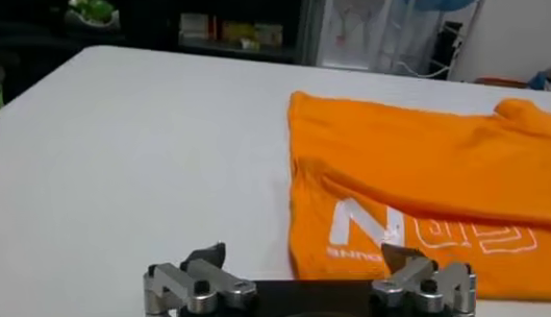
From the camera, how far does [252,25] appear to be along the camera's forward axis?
1784 mm

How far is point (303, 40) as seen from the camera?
1689 millimetres

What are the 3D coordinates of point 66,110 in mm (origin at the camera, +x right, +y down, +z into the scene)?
(-239, -55, 398)

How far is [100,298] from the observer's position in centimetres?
21.4

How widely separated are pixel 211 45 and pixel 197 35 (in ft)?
0.389

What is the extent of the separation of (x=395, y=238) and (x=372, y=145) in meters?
0.145

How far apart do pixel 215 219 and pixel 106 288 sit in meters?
0.090

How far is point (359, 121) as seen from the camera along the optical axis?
0.442 metres

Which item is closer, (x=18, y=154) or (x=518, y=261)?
(x=518, y=261)

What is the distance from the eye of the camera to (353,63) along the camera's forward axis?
1.671 meters

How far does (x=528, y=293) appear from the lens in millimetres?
239

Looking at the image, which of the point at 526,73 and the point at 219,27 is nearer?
the point at 219,27

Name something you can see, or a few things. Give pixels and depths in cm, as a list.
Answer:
- T-shirt (451, 172): 36.6 cm

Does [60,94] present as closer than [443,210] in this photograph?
No

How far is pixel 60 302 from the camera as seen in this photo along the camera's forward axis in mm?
209

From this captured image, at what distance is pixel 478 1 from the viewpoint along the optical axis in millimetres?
1526

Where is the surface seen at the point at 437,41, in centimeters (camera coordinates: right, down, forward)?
(93.0, -66.8, 192.9)

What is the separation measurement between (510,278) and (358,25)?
1.515 metres
